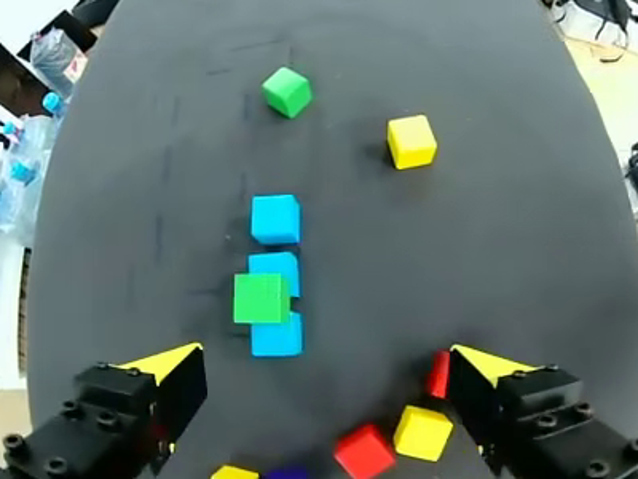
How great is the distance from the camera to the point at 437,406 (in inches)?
8.63

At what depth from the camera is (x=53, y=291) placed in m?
0.29

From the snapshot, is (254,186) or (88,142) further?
(88,142)

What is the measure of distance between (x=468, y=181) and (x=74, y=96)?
52.8cm

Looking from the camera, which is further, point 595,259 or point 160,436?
point 595,259

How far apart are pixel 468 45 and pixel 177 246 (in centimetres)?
36.1

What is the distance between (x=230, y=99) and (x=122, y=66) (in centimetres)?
21.6

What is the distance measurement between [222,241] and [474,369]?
0.23 meters

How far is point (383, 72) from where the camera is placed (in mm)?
297

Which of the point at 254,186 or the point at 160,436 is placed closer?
the point at 160,436

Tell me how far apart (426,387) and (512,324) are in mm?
83

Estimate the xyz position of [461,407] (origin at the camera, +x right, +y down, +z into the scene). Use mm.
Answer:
(46, 55, 92)

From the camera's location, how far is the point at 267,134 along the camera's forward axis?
295 millimetres

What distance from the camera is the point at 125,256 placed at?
11.22 inches

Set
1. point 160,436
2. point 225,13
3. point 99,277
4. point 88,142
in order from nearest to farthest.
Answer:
point 160,436 → point 99,277 → point 88,142 → point 225,13

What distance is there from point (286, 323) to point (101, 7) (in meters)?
2.45

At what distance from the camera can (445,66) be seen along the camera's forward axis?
291mm

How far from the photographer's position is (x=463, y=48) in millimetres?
295

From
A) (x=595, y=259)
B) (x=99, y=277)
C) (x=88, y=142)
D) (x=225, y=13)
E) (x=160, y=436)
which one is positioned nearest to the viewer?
(x=160, y=436)

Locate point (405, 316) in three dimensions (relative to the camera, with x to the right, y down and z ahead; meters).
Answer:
(0.064, 0.058, 0.240)

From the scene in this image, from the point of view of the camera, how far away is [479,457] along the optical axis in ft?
0.66

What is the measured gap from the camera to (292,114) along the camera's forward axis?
29.1cm

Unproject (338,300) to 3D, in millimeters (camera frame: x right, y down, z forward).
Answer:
(15, 46, 250)
